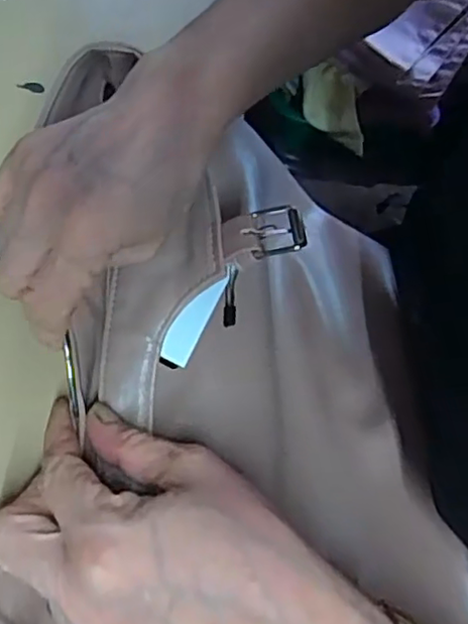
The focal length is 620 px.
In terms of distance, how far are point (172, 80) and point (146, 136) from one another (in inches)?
1.33

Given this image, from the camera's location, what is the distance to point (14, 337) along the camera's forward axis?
31.8cm

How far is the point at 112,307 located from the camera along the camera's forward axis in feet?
1.028

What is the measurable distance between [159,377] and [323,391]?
101mm

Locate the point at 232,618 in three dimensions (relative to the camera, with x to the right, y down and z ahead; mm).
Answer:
(-4, 96, 237)

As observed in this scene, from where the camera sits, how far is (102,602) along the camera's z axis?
23.0 cm

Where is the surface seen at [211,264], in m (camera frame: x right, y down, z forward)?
(-0.012, -0.025, 0.305)

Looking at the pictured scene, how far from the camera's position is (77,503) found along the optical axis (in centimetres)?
24.3

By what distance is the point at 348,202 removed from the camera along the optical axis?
503 mm

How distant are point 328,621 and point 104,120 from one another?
0.202 metres

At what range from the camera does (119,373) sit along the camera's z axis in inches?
12.09

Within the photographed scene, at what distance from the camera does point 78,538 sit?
9.31 inches

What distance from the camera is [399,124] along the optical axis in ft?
1.813

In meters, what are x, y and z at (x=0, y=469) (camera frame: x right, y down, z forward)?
(-0.109, 0.070, 0.294)

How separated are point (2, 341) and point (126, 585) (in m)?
0.140

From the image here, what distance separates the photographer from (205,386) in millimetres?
321

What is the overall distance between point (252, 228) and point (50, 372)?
0.124m

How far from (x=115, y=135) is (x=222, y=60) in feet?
0.211
